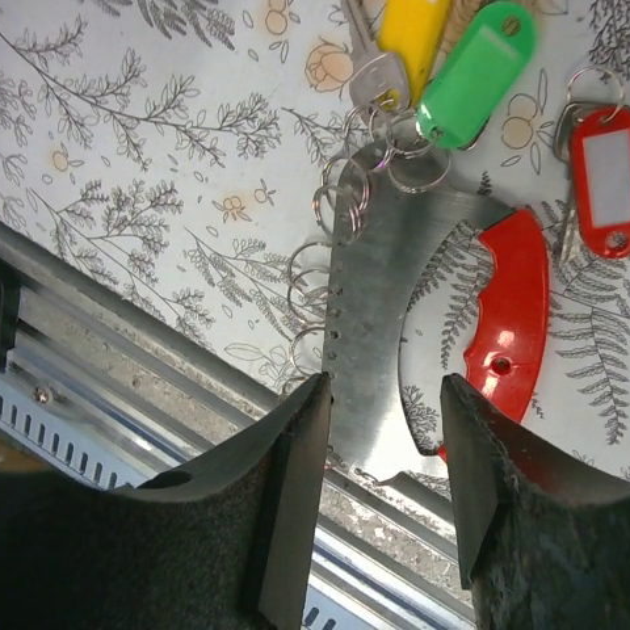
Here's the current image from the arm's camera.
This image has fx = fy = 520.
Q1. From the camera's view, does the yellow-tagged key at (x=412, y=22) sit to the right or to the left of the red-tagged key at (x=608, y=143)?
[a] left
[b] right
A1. [a] left

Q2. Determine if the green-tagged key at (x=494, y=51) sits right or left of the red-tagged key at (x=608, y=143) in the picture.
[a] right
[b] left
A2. [b] left

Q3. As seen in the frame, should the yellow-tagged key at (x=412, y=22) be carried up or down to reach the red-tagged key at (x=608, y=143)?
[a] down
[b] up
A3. [a] down

